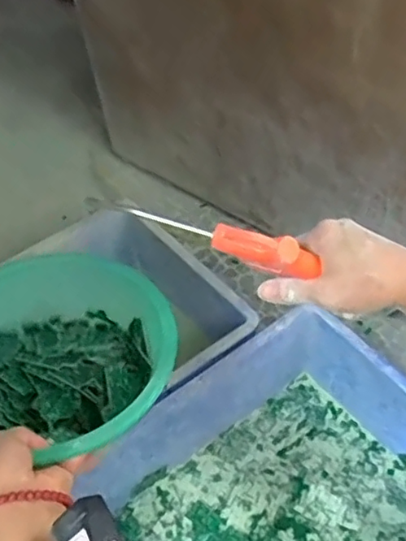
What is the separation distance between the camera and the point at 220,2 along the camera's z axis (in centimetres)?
88.6

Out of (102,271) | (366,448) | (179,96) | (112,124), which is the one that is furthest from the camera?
(112,124)

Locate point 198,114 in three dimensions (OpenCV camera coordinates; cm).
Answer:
(-0.8, -27.5, 106.7)

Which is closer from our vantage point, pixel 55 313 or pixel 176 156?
pixel 55 313

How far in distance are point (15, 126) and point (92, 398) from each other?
1.140m

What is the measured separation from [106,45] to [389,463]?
87.1 cm

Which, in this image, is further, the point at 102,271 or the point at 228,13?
the point at 228,13

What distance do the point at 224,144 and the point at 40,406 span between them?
0.650 meters

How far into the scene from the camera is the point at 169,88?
107.8 cm

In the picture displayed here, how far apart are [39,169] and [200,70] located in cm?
57.4

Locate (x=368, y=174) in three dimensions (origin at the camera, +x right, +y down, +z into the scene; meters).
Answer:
(0.245, -0.142, 0.869)

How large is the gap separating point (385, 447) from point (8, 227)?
35.48 inches

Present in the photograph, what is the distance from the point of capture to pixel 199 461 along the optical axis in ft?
2.797

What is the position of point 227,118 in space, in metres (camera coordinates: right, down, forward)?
(0.043, -0.259, 1.023)

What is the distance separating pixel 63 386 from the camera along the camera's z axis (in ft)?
1.842

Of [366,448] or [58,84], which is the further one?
[58,84]

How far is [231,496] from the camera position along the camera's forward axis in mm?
810

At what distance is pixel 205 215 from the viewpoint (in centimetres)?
118.3

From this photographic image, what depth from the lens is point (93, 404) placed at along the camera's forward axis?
1.876 feet

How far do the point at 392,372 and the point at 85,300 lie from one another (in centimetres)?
39.4

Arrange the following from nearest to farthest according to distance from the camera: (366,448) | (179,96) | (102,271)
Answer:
(102,271)
(366,448)
(179,96)

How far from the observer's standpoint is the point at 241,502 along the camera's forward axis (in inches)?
31.55

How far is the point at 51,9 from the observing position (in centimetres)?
184.4
